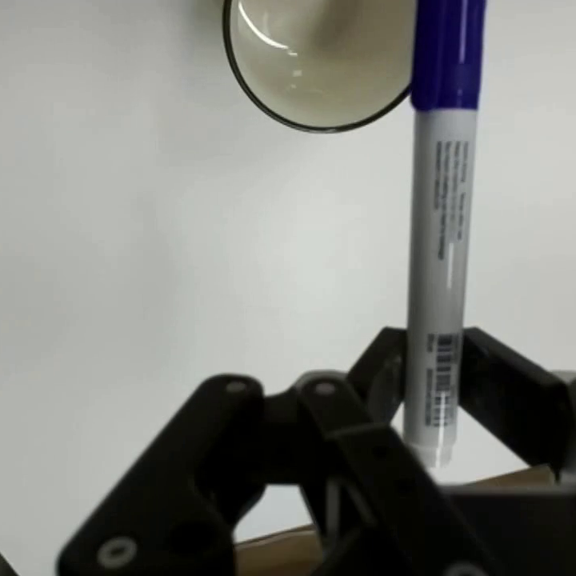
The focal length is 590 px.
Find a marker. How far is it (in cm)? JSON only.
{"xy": [438, 302], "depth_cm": 14.8}
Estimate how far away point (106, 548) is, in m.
0.081
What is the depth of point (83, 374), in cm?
46.4
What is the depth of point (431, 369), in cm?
15.3
